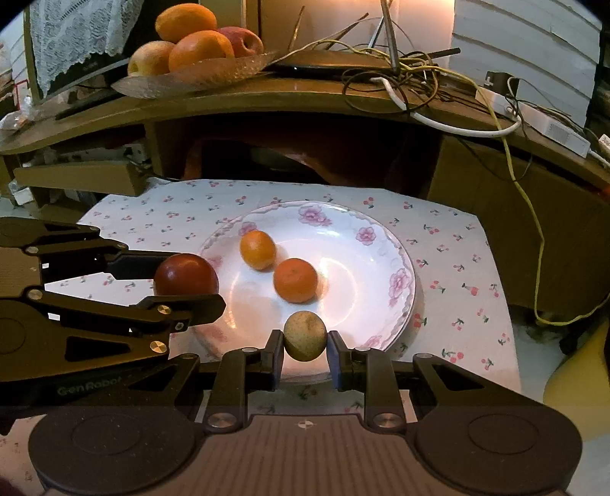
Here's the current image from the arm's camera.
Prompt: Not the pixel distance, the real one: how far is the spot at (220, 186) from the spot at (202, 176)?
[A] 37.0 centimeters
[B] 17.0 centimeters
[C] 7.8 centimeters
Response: C

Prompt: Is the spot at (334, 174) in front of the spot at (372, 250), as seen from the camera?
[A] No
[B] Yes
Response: A

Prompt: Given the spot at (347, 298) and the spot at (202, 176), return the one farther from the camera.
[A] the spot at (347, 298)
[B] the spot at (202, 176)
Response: B

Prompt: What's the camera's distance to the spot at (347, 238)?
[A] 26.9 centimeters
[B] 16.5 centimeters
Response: A

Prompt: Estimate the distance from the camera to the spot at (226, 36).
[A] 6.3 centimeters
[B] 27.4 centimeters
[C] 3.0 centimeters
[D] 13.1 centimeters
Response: B

